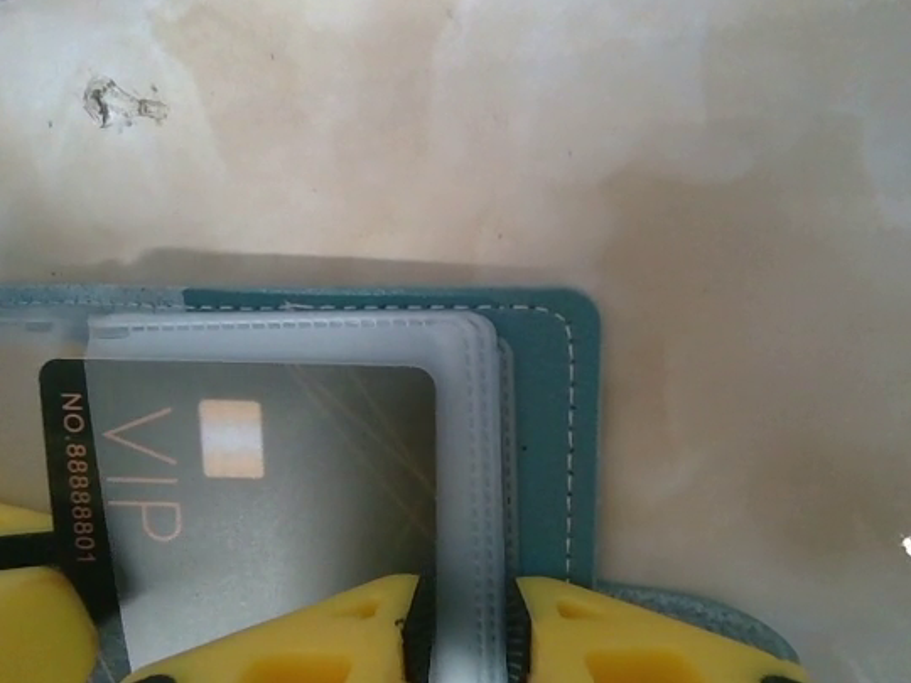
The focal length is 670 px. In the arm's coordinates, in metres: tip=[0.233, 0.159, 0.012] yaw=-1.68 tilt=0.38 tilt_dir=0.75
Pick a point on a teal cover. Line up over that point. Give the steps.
Teal cover: at (542, 419)
Where the gripper would land: (470, 607)
Offset right in the picture ~ 0.009 m
Offset up in the picture ~ 0.027 m
Picture right, in the arm's axes = (cos(yaw), sin(yaw)) = (cos(-1.68), sin(-1.68)) = (-0.109, -0.994)
Picture up, in the arm's axes = (-sin(yaw), cos(yaw)) = (0.994, -0.109)
Move = offset right * picture right + offset up * picture up = 0.009 * (-0.109, -0.994) + 0.027 * (0.994, -0.109) = (0.026, -0.012) m
New position = tip + move = (0.233, 0.159) + (0.026, -0.012) = (0.259, 0.147) m
Length of the move = sqrt(0.026**2 + (-0.012)**2) = 0.029 m
Lined up before moving (within 0.02 m)? 0.029 >= 0.02, so no
